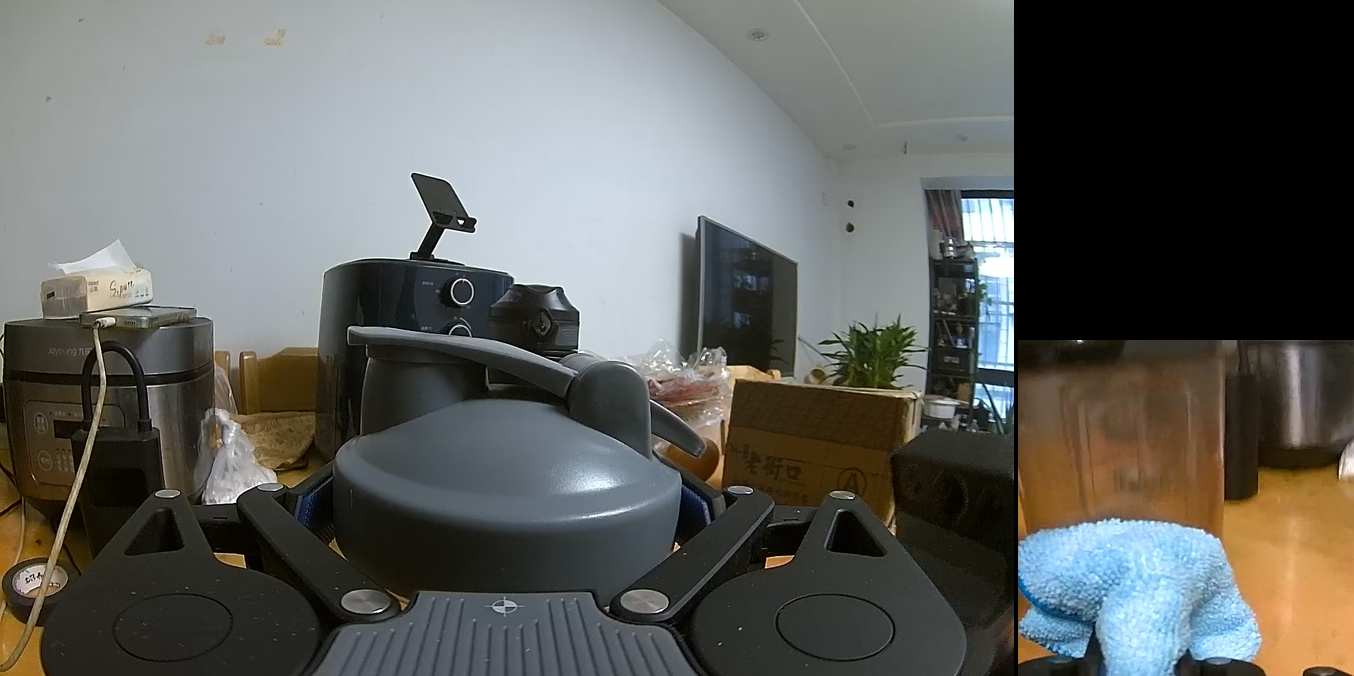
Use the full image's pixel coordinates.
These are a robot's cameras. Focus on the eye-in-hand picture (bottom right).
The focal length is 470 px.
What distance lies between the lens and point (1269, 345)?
0.52 m

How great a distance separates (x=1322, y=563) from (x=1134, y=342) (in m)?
0.27

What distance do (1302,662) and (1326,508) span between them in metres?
0.25

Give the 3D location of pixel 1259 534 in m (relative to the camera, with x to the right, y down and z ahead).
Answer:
(0.063, 0.022, 0.408)

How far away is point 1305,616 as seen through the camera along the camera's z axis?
282 mm

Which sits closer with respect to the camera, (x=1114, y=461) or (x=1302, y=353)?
(x=1114, y=461)

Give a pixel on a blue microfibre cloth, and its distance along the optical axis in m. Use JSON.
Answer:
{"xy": [1130, 582], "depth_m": 0.109}

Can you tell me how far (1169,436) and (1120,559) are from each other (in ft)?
0.18

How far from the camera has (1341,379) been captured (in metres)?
0.54

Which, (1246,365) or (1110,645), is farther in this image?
(1246,365)

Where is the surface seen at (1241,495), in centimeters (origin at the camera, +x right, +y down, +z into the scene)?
(5.6, -1.3, 48.3)

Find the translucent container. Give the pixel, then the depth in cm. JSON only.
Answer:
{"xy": [1117, 448], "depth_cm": 14.7}

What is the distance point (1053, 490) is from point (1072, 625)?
0.05m

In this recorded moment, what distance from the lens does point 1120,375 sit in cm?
13.8

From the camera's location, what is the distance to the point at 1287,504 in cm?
47.1

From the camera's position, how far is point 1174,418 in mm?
150

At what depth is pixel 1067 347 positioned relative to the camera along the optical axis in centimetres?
11.4

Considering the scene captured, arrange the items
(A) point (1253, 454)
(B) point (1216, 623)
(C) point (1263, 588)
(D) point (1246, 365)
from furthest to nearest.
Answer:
(D) point (1246, 365)
(A) point (1253, 454)
(C) point (1263, 588)
(B) point (1216, 623)

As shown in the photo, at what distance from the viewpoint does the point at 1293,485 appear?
0.53 metres
